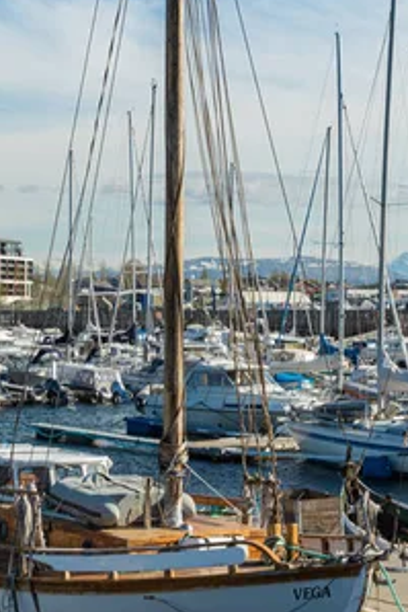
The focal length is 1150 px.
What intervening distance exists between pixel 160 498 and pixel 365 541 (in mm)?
4685

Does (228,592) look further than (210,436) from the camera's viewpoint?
No

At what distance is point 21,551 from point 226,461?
32910 millimetres

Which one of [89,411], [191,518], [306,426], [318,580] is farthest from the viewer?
[89,411]

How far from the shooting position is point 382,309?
5201 cm

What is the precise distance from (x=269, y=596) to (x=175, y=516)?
129 inches

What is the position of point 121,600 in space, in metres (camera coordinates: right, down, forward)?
(-1.44, 5.11, 20.57)

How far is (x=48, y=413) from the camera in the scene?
7369cm

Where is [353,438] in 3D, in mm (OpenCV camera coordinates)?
(6400, 5627, 50113)

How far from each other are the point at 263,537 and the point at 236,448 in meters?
32.8

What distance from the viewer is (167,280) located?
73.6 ft

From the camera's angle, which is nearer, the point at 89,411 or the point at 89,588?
the point at 89,588

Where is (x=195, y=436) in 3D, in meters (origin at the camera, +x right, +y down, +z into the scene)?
(-0.44, 6.81, 61.35)

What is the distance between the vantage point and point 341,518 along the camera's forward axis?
24.9 meters

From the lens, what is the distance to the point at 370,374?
68.0 m

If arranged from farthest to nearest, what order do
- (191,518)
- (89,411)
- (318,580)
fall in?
(89,411)
(191,518)
(318,580)

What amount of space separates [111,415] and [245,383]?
14.4 m

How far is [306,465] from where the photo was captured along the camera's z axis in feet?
177

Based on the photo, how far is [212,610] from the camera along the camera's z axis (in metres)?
19.9

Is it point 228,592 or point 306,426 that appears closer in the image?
point 228,592

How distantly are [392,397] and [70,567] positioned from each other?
39.6 meters

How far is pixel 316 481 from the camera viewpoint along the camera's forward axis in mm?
49563

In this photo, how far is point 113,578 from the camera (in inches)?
810
